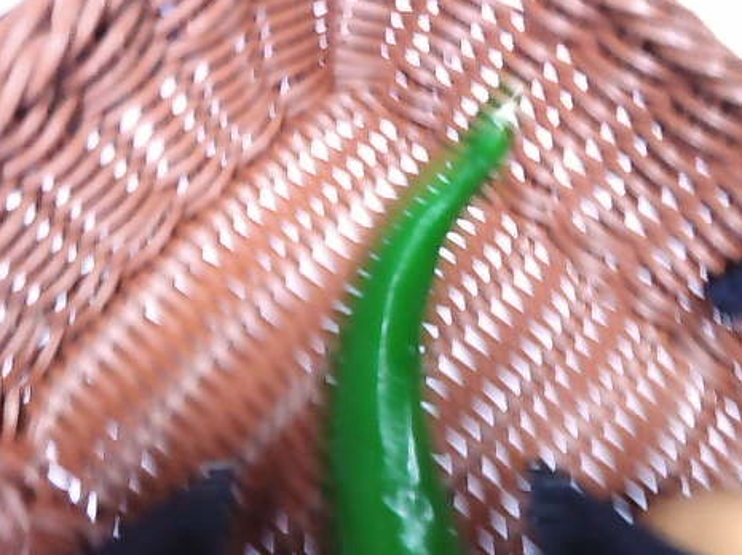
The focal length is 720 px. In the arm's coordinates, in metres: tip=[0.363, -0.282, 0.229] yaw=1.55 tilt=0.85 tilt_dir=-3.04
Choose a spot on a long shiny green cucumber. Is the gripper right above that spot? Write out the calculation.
Long shiny green cucumber: at (393, 496)
Going straight down, the gripper lands at: (387, 500)
Offset right in the picture ≈ 0.001 m
Offset up in the picture ≈ 0.000 m
Picture right, in the arm's axes = (cos(yaw), sin(yaw)) = (cos(1.55), sin(1.55)) = (0.021, 1.000)
Picture up, in the arm's axes = (-sin(yaw), cos(yaw)) = (-1.000, 0.021)
Move = offset right × picture right + offset up × picture up = 0.001 × (0.021, 1.000) + 0.000 × (-1.000, 0.021) = (0.000, 0.001) m
Target = tip + move = (0.363, -0.282) + (0.000, 0.001) = (0.363, -0.281) m
Distance to move = √(0.000² + 0.001²) = 0.001 m
Lined up (within 0.02 m)? 0.001 < 0.02, so yes
